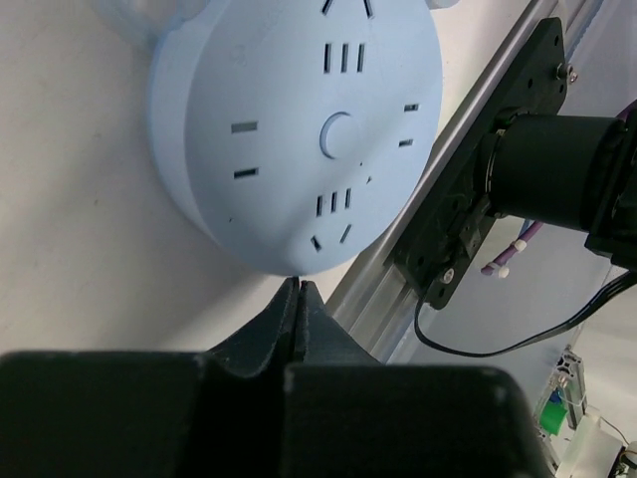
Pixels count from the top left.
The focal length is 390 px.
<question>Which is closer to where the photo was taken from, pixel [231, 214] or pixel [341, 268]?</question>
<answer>Pixel [231, 214]</answer>
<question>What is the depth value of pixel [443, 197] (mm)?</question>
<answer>219 mm</answer>
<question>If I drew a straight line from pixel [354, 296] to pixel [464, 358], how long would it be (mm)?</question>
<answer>179 mm</answer>
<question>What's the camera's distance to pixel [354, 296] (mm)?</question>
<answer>205 mm</answer>
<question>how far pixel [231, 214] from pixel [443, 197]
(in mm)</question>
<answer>145 mm</answer>
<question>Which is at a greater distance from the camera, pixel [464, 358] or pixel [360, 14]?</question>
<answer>Pixel [464, 358]</answer>
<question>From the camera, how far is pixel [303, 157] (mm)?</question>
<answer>117 mm</answer>
